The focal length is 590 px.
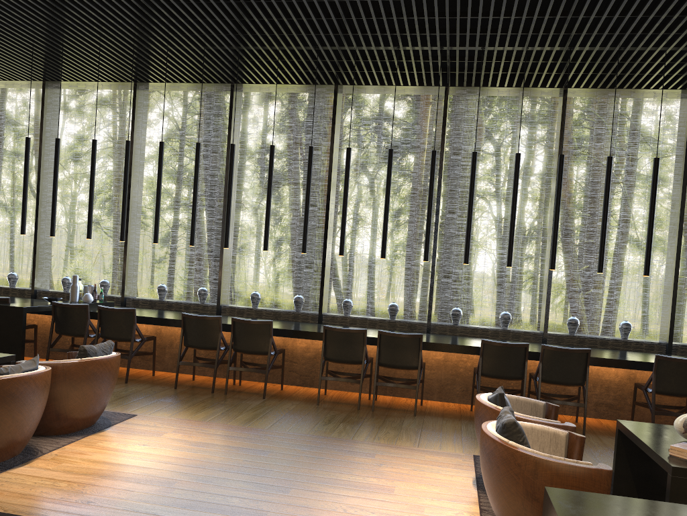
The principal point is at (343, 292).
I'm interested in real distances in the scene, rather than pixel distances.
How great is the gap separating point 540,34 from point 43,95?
7156mm

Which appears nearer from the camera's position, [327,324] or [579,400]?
[579,400]

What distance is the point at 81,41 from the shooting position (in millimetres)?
7245

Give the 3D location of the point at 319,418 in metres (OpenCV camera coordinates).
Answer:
(-0.22, 1.18, 5.60)

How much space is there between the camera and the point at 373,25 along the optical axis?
6669 millimetres

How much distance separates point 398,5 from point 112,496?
17.3 feet

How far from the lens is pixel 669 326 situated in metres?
7.42

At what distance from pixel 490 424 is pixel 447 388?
3.50m

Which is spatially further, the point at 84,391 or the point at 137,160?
the point at 137,160

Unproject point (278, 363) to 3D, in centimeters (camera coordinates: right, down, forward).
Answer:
(-77, 84, 711)

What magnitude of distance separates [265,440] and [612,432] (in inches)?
137

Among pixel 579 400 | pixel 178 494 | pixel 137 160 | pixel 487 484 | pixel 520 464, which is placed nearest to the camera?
pixel 520 464

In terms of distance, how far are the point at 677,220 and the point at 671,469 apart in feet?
17.6

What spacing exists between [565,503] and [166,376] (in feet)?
18.3

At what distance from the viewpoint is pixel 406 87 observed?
797 centimetres

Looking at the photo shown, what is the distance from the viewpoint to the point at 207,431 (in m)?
4.91

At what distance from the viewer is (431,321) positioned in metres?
7.96

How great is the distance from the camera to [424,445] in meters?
4.95

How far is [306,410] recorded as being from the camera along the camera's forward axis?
5.86m

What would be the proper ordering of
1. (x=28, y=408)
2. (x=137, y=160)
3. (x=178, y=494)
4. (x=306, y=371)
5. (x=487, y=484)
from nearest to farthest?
(x=487, y=484) → (x=178, y=494) → (x=28, y=408) → (x=306, y=371) → (x=137, y=160)

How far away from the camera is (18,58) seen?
8.05m

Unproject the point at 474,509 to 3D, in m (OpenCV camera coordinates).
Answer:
(0.80, 1.32, 3.62)

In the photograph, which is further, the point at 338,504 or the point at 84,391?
the point at 84,391
